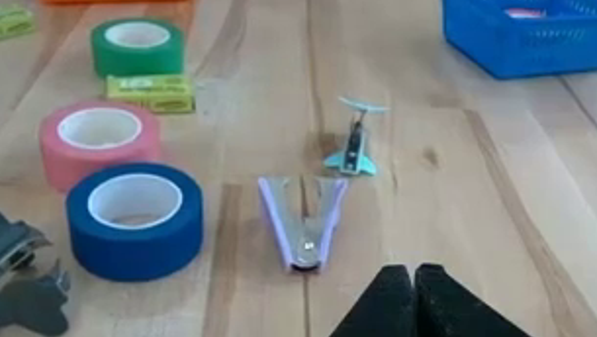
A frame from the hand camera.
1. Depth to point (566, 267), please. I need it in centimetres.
It's 32.0 centimetres away.
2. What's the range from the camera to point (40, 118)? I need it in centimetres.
Around 40.2 centimetres.
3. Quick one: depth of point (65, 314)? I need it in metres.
It's roughly 0.275 metres from the lens.
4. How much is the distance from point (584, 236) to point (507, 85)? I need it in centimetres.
My estimate is 18.8 centimetres.
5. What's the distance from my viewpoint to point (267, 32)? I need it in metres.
Estimated at 0.544 metres.
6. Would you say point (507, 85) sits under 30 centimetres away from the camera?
No
